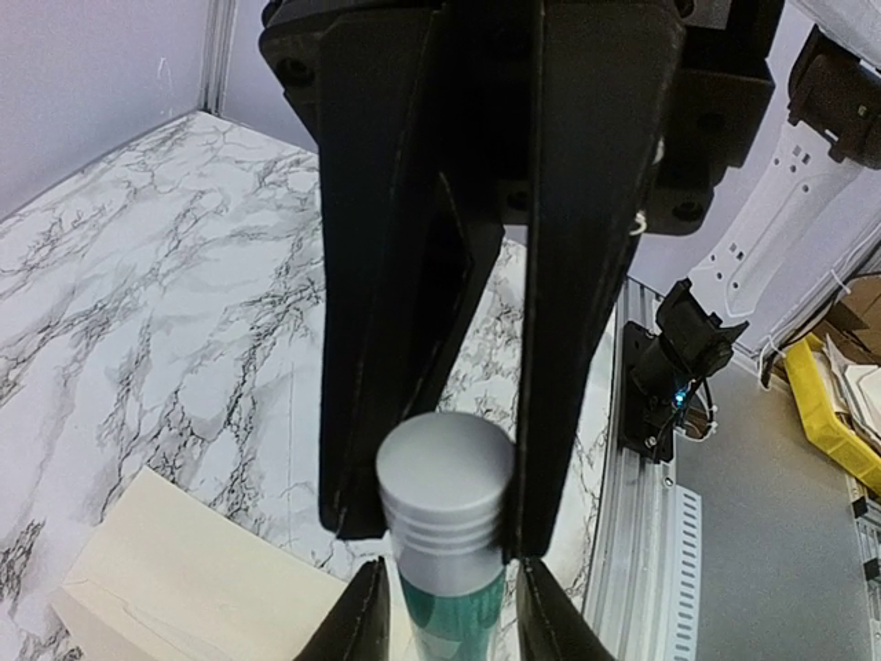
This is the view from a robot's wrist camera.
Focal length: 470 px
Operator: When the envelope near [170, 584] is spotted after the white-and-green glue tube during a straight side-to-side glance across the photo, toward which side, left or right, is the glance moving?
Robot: Left
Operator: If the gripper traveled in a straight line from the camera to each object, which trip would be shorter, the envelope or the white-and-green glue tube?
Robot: The white-and-green glue tube
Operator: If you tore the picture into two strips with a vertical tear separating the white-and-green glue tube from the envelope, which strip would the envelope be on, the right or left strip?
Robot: Left
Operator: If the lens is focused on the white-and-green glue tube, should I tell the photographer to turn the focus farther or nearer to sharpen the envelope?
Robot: Farther
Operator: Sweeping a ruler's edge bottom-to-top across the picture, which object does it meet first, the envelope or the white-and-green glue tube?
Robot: The envelope
